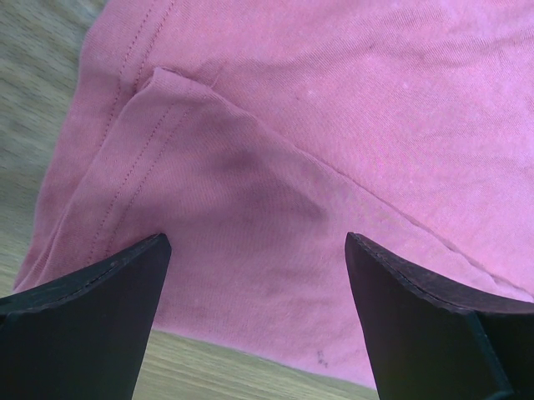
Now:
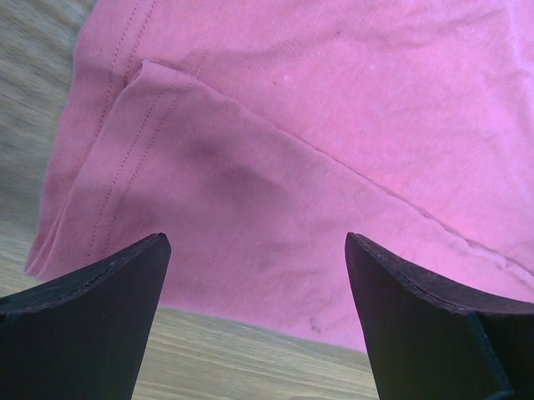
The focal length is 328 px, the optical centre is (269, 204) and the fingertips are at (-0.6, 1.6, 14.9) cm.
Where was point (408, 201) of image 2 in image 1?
[432, 231]
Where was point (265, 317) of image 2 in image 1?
[269, 346]
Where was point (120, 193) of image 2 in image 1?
[122, 208]
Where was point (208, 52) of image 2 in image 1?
[227, 62]
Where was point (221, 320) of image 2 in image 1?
[222, 347]
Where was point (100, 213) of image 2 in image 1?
[99, 228]
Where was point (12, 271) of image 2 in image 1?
[2, 283]
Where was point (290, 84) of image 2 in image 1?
[314, 100]
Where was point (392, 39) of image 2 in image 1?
[430, 56]
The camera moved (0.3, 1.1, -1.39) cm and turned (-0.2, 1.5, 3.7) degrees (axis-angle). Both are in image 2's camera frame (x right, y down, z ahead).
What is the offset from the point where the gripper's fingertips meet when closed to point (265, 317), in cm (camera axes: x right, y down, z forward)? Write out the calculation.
Same point in image 1: (269, 346)
Lens distortion: small
Without the rotation = (269, 346) rotated by (0.2, -1.5, -3.7) degrees = (270, 345)
Shift in y = 345 - 317 = 28 px
Pixels from centre = 345 - 204 = 141 px
Depth = (focal length * move down - pixels from centre * move ahead) / shift = (328 * 1.1 - 141 * (-1.39)) / 28 = (360.8 - (-195.99)) / 28 = 556.79 / 28 = 19.9 cm
Right of the camera = (x - centre x) * depth / focal length = (265 - 269) * 19.9 / 328 = -0.2 cm
Down from the camera = (y - centre y) * depth / focal length = (317 - 204) * 19.9 / 328 = 6.9 cm
Offset = (right, down, depth) - fingertips = (-0.2, 6.9, 19.9) - (-0.6, 1.6, 14.9) = (0.4, 5.3, 5.0) cm
Between the fingers? no
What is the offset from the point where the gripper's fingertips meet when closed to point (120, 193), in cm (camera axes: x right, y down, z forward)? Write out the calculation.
Same point in image 1: (122, 208)
Lens distortion: small
Without the rotation = (122, 208) rotated by (0.2, -1.5, -3.7) degrees = (112, 217)
Shift in y = 217 - 193 = 24 px
Pixels from centre = 217 - 204 = 13 px
Depth = (focal length * move down - pixels from centre * move ahead) / shift = (328 * 1.1 - 13 * (-1.39)) / 24 = (360.8 - (-18.07)) / 24 = 378.87 / 24 = 15.8 cm
Right of the camera = (x - centre x) * depth / focal length = (120 - 269) * 15.8 / 328 = -7.2 cm
Down from the camera = (y - centre y) * depth / focal length = (193 - 204) * 15.8 / 328 = -0.5 cm
Offset = (right, down, depth) - fingertips = (-7.2, -0.5, 15.8) - (-0.6, 1.6, 14.9) = (-6.6, -2.1, 0.9) cm
Between the fingers? no
